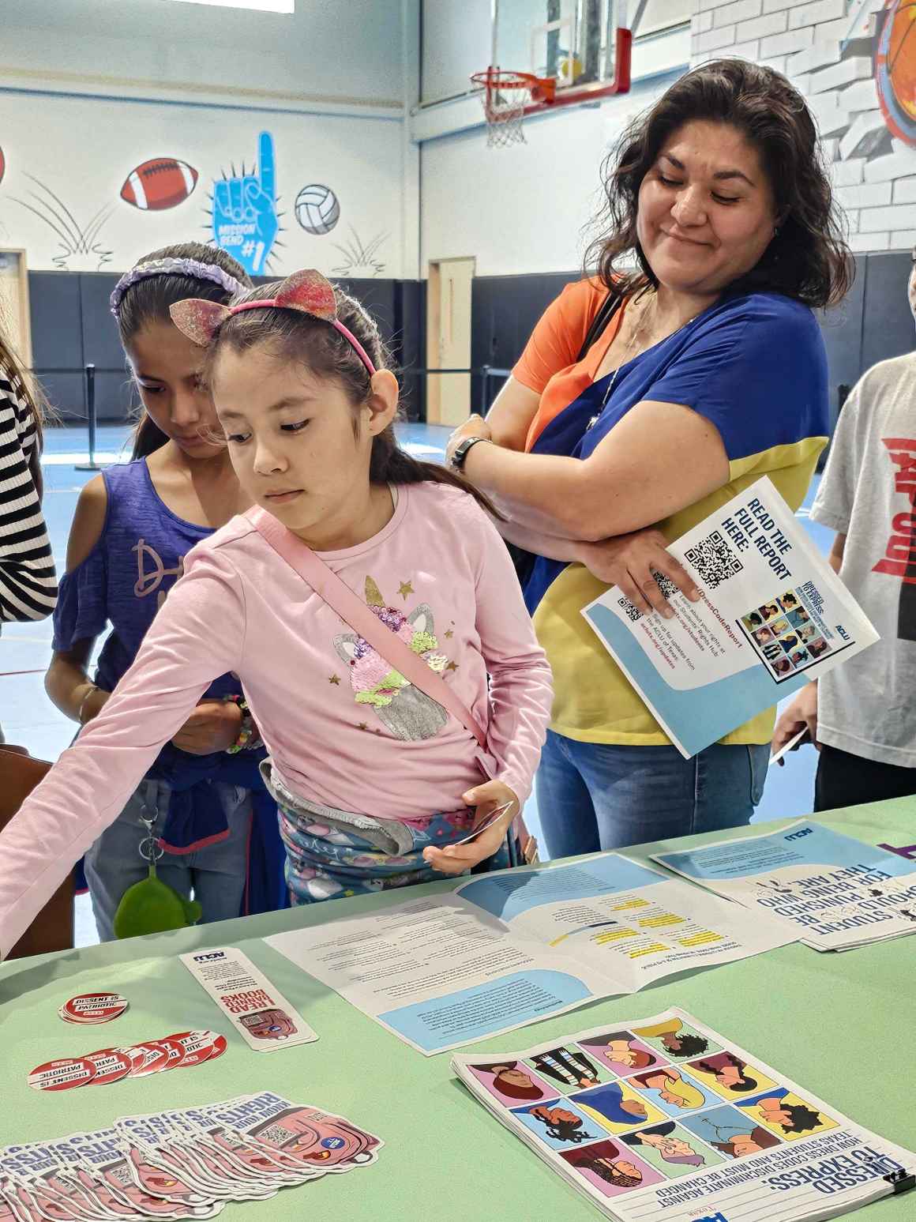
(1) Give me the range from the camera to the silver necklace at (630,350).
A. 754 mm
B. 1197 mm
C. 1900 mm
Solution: C
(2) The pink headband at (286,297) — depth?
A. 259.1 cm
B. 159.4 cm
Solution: B
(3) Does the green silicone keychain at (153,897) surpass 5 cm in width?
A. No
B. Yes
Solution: B
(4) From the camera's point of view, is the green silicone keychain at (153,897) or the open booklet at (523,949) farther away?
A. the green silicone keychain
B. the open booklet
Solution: A
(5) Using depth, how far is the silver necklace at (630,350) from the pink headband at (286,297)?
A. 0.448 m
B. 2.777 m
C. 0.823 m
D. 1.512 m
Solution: A
